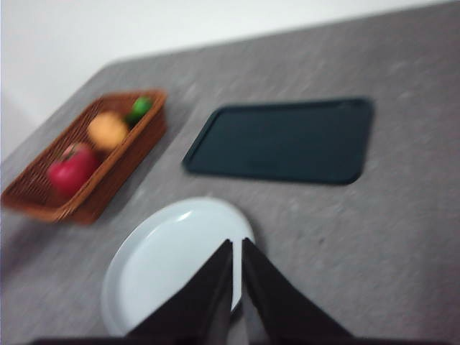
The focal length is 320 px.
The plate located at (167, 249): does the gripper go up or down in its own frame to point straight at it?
The gripper should go down.
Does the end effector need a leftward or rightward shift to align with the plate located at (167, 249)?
That's left.
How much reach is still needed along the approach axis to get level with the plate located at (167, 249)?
The plate located at (167, 249) is 9 in ahead.
